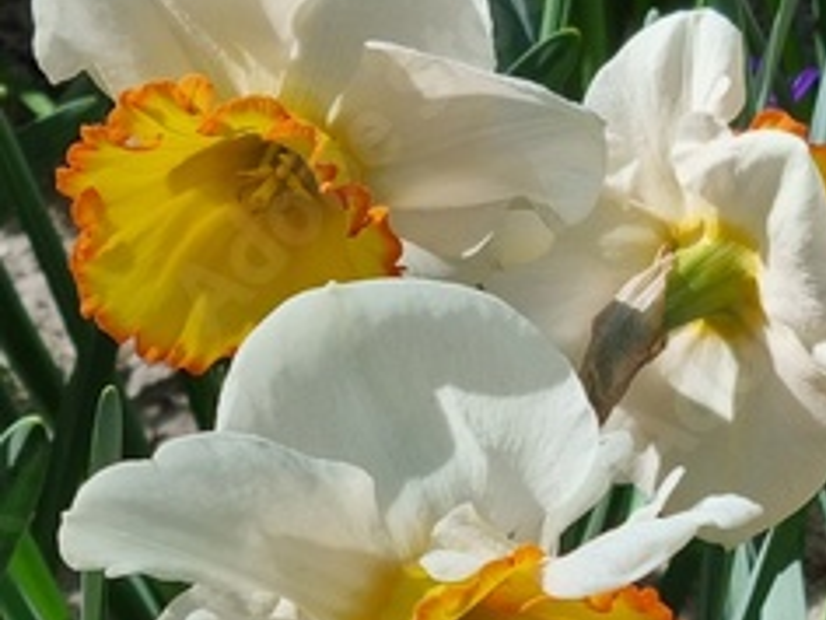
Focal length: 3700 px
<question>At what distance from the camera does the white daffodil petal @ (421, 404) appear? In centimeters, please.</question>
<answer>51.3 cm</answer>
<question>Based on this photo, what's the distance between the white daffodil petal @ (421, 404) and the white and yellow narcissus @ (390, 597)? In centimeters, please.</question>
<answer>2.7 cm</answer>
<question>Depth estimate for the white and yellow narcissus @ (390, 597), please. In centimeters, please.</question>
<answer>51.5 cm</answer>
